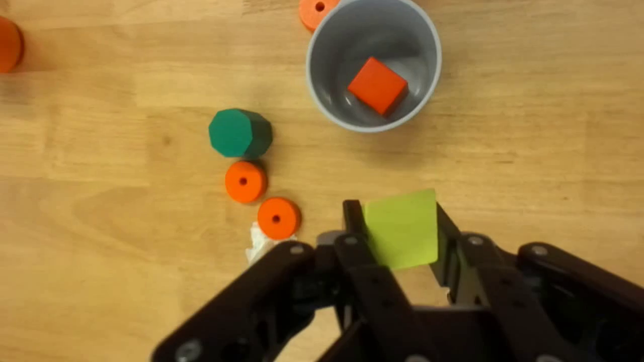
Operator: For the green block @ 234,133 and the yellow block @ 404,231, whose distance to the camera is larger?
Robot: green block
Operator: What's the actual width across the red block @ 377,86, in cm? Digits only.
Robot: 3.6
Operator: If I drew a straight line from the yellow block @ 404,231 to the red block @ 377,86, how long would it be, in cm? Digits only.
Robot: 14.3
